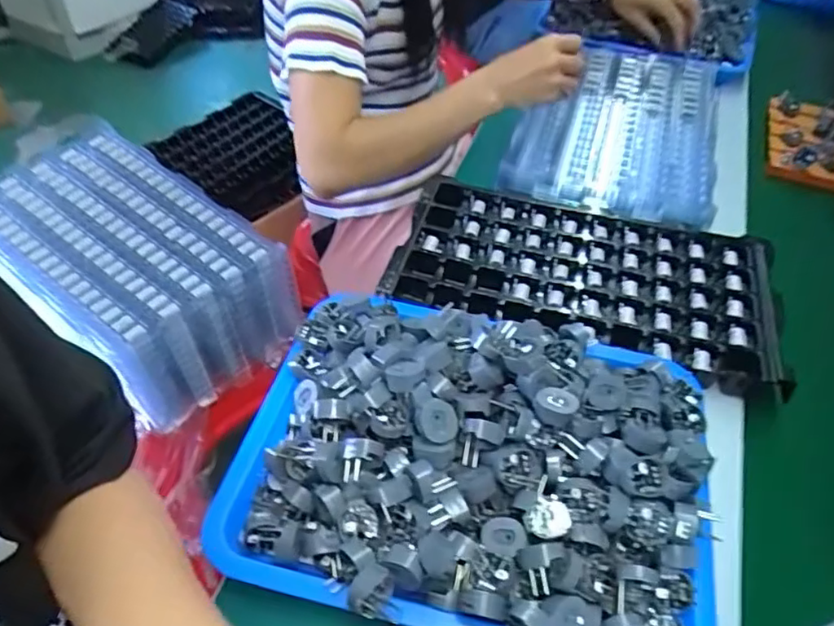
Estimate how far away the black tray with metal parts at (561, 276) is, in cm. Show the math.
Edge pixels: (387, 268), (794, 384)
Real span ≈ 40.8 cm
Span in the image = √((794 - 387)² + (384 - 268)²) = 423 px
Focal length ≈ 590 px
Distance = focal length × real span / span in the image = 590 × 40.8 / 423 = 56.9 cm
